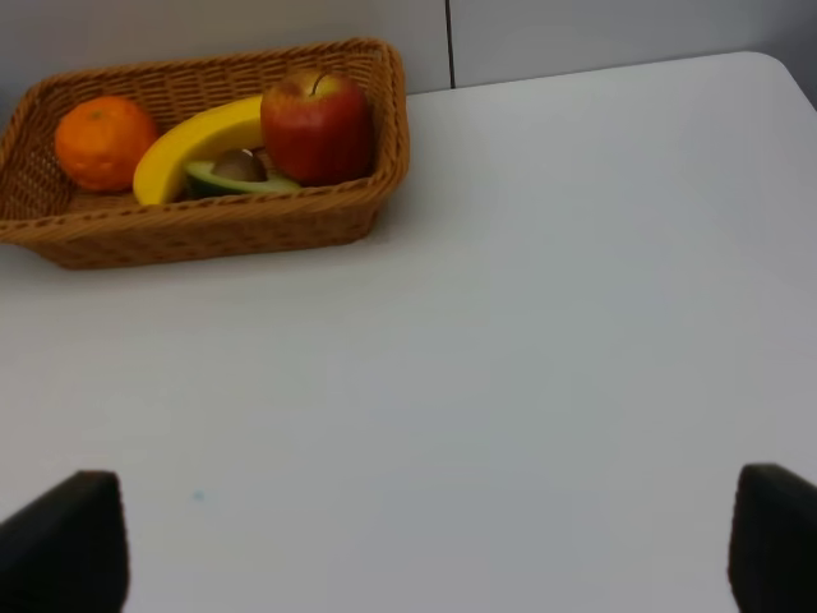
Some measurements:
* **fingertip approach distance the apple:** 16.6 inches.
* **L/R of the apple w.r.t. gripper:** Left.
